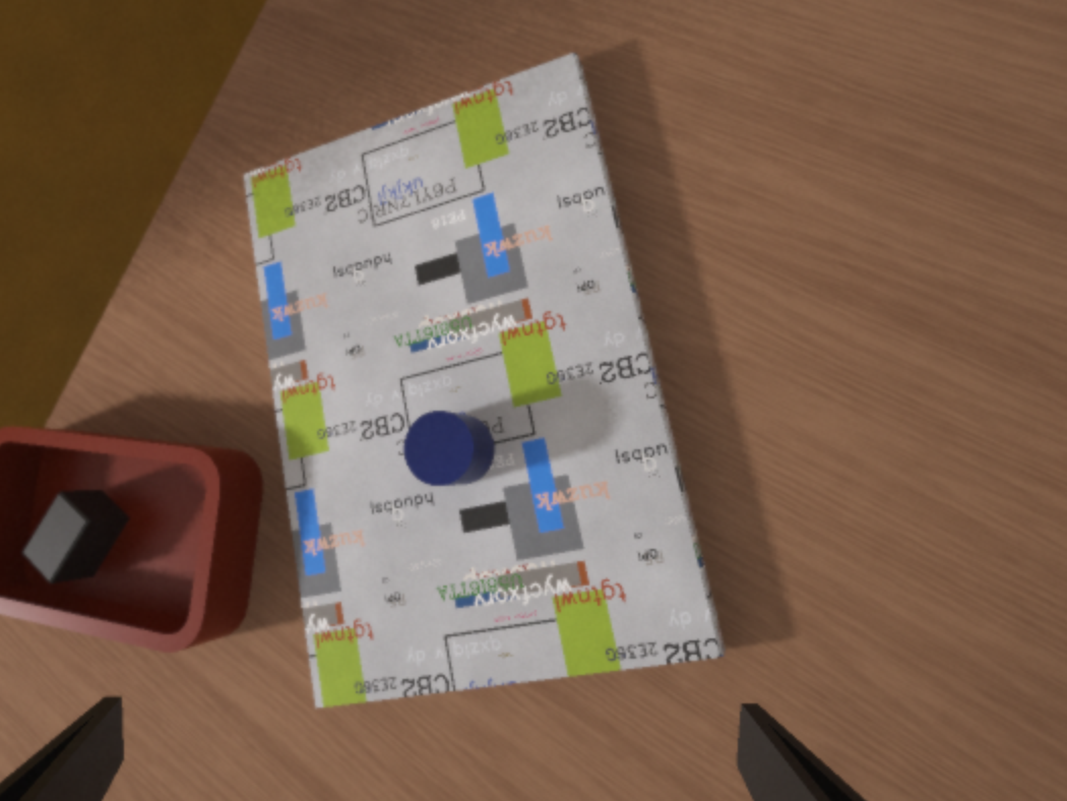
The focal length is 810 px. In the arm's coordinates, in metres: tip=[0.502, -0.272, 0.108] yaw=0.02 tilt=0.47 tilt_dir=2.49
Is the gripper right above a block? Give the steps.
Block: pixel (76, 535)
Spot straight below the gripper: (635, 570)
Offset right in the picture ≈ -0.251 m
Offset up in the picture ≈ 0.004 m
Picture right, in the arm's axes = (cos(yaw), sin(yaw)) = (cos(0.02), sin(0.02)) = (1.000, 0.020)
Picture up, in the arm's axes = (-sin(yaw), cos(yaw)) = (-0.020, 1.000)
Move = offset right * picture right + offset up * picture up = -0.251 * (1.000, 0.020) + 0.004 * (-0.020, 1.000) = (-0.251, -0.001) m
Goal = tip + move = (0.502, -0.272) + (-0.251, -0.001) = (0.251, -0.273) m
Length of the move = sqrt((-0.251)^2 + (-0.001)^2) = 0.251 m
Lined up (within 0.02 m)? 0.251 >= 0.02, so no
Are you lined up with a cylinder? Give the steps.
Cylinder: pixel (448, 448)
Spot straight below the gripper: (635, 570)
Offset right in the picture ≈ -0.065 m
Offset up in the picture ≈ 0.044 m
Picture right, in the arm's axes = (cos(yaw), sin(yaw)) = (cos(0.02), sin(0.02)) = (1.000, 0.020)
Picture up, in the arm's axes = (-sin(yaw), cos(yaw)) = (-0.020, 1.000)
Move = offset right * picture right + offset up * picture up = -0.065 * (1.000, 0.020) + 0.044 * (-0.020, 1.000) = (-0.066, 0.043) m
Goal = tip + move = (0.502, -0.272) + (-0.066, 0.043) = (0.436, -0.229) m
Length of the move = sqrt((-0.066)^2 + 0.043^2) = 0.079 m
Lined up (within 0.02 m)? 0.079 >= 0.02, so no
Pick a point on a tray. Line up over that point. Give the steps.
Tray: pixel (143, 551)
Spot straight below the gripper: (635, 570)
Offset right in the picture ≈ -0.236 m
Offset up in the picture ≈ -0.005 m, ignoring height (the point only appears above the landing spot because of the viewpoint)
Picture right, in the arm's axes = (cos(yaw), sin(yaw)) = (cos(0.02), sin(0.02)) = (1.000, 0.020)
Picture up, in the arm's axes = (-sin(yaw), cos(yaw)) = (-0.020, 1.000)
Move = offset right * picture right + offset up * picture up = -0.236 * (1.000, 0.020) + (-0.005) * (-0.020, 1.000) = (-0.236, -0.010) m
Goal = tip + move = (0.502, -0.272) + (-0.236, -0.010) = (0.266, -0.282) m
Length of the move = sqrt((-0.236)^2 + (-0.010)^2) = 0.236 m
Already lined up (within 0.02 m)? 0.236 >= 0.02, so no
